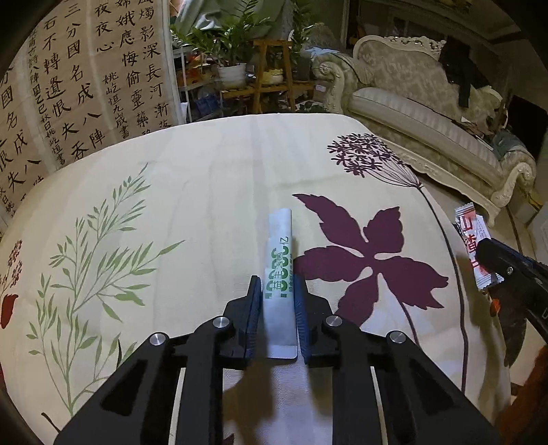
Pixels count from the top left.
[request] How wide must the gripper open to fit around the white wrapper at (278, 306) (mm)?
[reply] 16 millimetres
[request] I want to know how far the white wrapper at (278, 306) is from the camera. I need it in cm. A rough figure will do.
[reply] 11 centimetres
